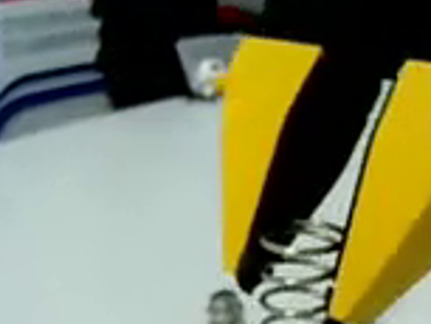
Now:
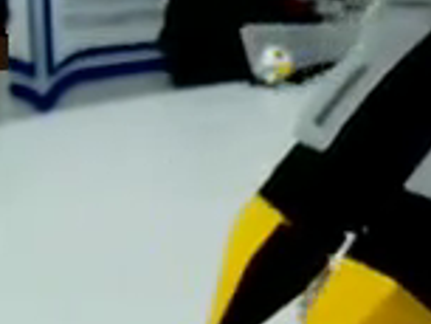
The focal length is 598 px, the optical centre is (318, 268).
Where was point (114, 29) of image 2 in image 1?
[52, 53]
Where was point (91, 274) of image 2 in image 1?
[31, 310]
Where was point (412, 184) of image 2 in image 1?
moved
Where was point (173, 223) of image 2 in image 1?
[112, 250]
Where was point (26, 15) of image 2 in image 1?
out of view
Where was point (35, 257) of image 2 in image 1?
out of view
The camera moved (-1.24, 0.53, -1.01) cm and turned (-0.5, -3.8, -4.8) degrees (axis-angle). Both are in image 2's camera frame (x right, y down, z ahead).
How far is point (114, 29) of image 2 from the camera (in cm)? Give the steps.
In image 1: (52, 53)
Lens distortion: too large to triangulate
Depth ≈ 223.2 cm
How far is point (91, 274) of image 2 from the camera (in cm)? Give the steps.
In image 1: (31, 310)
Lens distortion: too large to triangulate
Depth ≈ 36.9 cm
